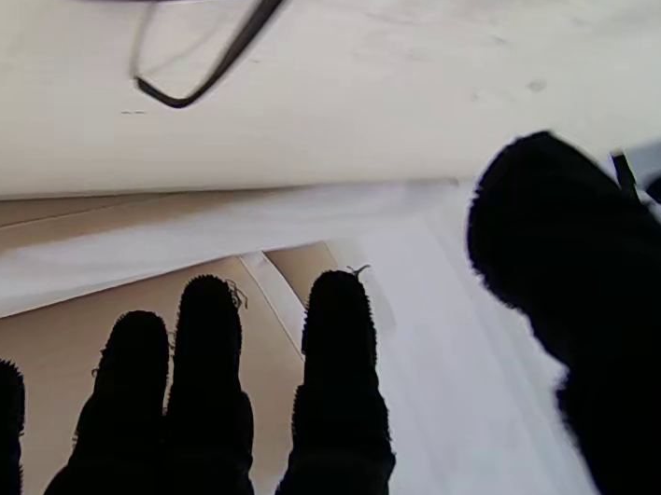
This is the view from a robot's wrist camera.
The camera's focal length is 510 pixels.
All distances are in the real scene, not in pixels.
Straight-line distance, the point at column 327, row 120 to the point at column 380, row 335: 30.4 cm.
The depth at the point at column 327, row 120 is 36.9 cm.
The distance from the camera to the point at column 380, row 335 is 60.3 cm.
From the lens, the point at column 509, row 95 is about 42.8 cm away.
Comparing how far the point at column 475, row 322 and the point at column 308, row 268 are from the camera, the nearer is the point at column 308, row 268.
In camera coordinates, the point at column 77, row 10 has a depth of 16.0 cm.
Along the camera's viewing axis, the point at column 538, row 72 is 38.6 cm out.
